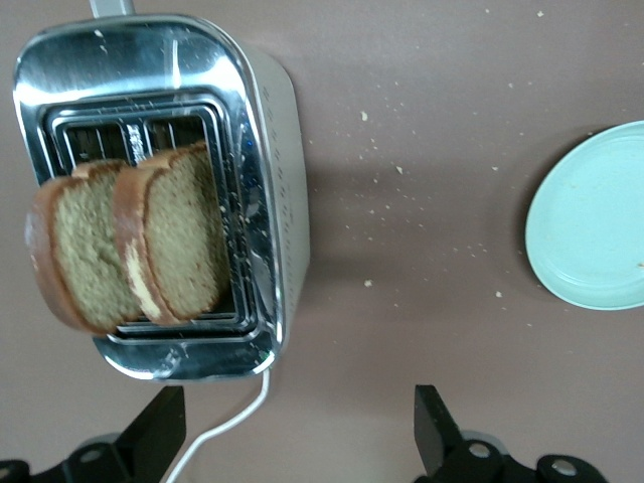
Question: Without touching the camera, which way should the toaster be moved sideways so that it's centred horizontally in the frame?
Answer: Right

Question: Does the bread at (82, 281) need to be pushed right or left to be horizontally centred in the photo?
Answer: Right

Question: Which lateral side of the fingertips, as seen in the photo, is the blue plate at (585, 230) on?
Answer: Right

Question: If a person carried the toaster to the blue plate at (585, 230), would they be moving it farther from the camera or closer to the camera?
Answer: Farther

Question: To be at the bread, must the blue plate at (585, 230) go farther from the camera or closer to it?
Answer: Closer

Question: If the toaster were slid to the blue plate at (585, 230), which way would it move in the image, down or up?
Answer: Down

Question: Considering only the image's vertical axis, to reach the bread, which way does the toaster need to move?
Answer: Down

